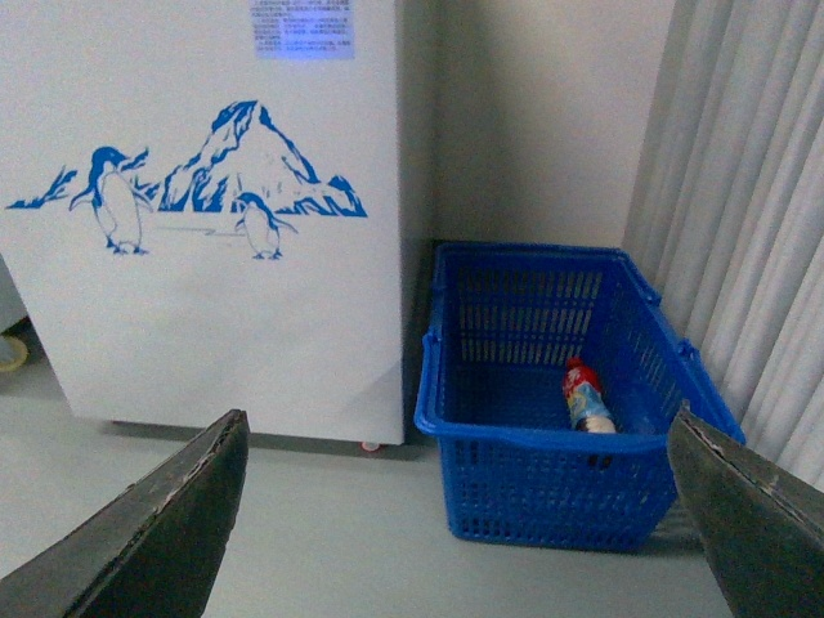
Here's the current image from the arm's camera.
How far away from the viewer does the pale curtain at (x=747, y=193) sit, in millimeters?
Depth: 612 millimeters.
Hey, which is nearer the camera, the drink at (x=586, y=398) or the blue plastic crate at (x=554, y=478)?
That's the blue plastic crate.
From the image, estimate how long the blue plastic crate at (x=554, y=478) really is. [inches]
It's 18.3 inches long.
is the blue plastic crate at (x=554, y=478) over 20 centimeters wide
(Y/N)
Y
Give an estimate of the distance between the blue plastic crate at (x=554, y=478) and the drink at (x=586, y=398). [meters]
About 0.238 meters.
